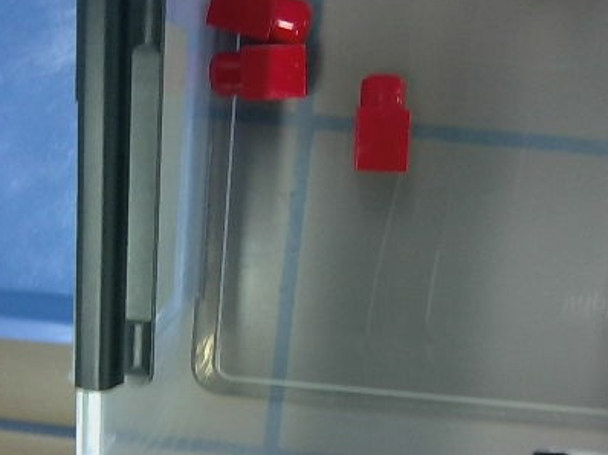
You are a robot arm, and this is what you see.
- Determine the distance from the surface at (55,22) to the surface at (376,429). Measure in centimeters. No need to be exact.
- Somewhere around 34 cm.
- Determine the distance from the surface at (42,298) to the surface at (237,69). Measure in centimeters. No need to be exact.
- Somewhere around 20 cm.
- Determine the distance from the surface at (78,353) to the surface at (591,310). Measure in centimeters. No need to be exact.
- Somewhere around 33 cm.
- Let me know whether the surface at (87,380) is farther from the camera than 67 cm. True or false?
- False
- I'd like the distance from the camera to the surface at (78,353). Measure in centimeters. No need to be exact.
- The camera is 30 cm from the surface at (78,353).
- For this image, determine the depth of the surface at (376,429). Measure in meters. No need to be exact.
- Close to 0.49 m.
